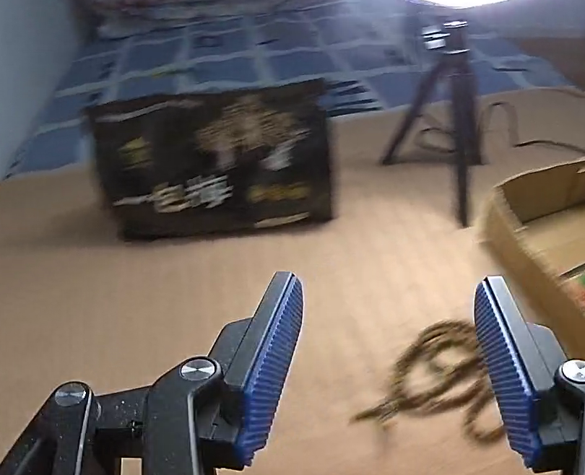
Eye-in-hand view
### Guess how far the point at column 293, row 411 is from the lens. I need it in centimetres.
31.2

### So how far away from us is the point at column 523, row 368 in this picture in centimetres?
8.0

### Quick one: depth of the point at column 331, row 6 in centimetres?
104.9

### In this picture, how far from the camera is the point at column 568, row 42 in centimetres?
165.8

